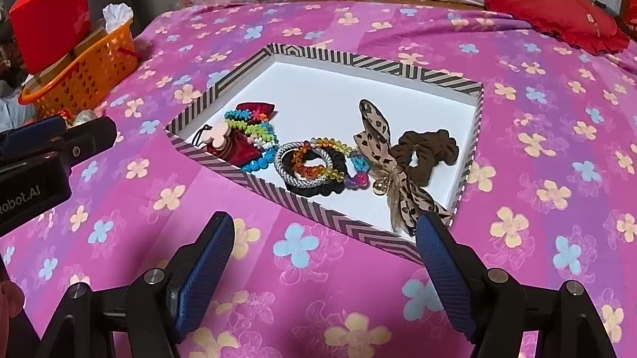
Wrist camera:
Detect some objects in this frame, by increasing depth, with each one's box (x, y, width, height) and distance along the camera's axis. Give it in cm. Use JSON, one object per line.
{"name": "striped shallow box", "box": [166, 44, 317, 219], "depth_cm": 20.5}
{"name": "brown scrunchie", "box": [390, 129, 69, 58], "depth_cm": 25.8}
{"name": "beaded bracelet", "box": [273, 142, 64, 46], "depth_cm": 26.7}
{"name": "beaded bracelet", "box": [280, 147, 69, 51], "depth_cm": 28.9}
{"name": "dark red pouch", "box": [206, 130, 55, 37], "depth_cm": 30.4}
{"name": "orange plastic basket", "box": [19, 21, 119, 97], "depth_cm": 46.8}

